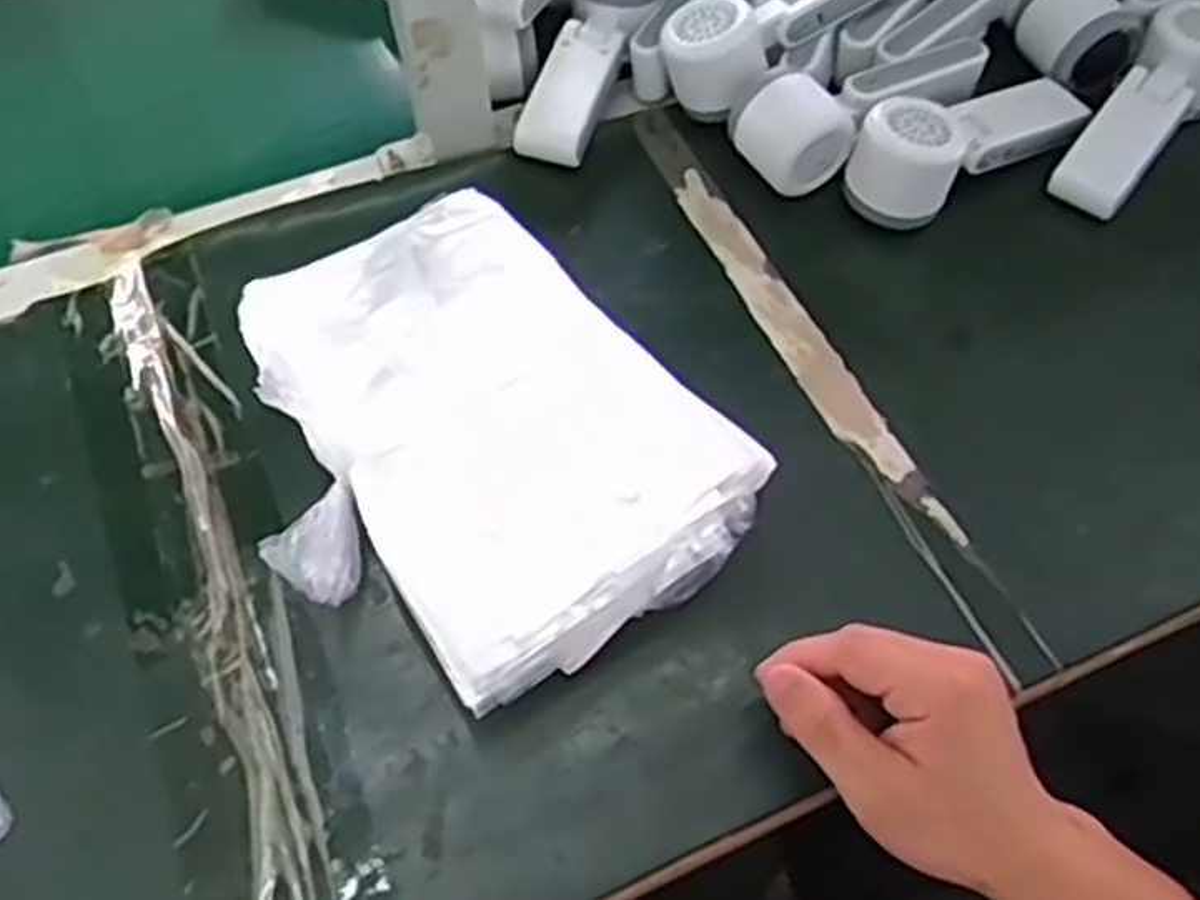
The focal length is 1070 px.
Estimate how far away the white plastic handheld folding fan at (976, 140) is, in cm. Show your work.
Edges: (851, 208), (1061, 86)
Physical size ≈ 14.5 cm
Size in the image = √((1061 − 851)² + (208 − 86)²) = 243 px
Depth = focal length × physical size / size in the image = 1070 × 14.5 / 243 = 63.8 cm
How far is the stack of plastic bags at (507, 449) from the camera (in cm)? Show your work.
Edges: (251, 281), (623, 627)
Physical size ≈ 24.0 cm
Size in the image = √((623 − 251)² + (627 − 281)²) = 508 px
Depth = focal length × physical size / size in the image = 1070 × 24.0 / 508 = 50.6 cm
